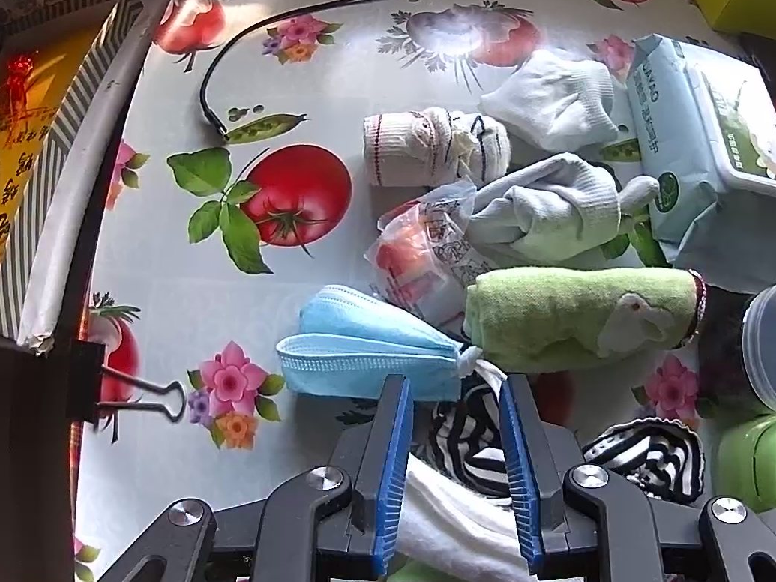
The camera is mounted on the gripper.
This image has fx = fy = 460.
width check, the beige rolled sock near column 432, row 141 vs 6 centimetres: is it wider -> no
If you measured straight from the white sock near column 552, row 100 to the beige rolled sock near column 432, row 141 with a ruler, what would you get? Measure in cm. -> My estimate is 7.8 centimetres.
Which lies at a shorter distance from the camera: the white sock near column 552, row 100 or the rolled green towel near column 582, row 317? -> The closer one is the rolled green towel.
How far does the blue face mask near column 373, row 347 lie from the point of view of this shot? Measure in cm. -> About 20.2 centimetres from the camera.
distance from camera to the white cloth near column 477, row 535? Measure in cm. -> Roughly 17.4 centimetres from the viewpoint.
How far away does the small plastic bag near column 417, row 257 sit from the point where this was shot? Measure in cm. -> Around 22.0 centimetres.
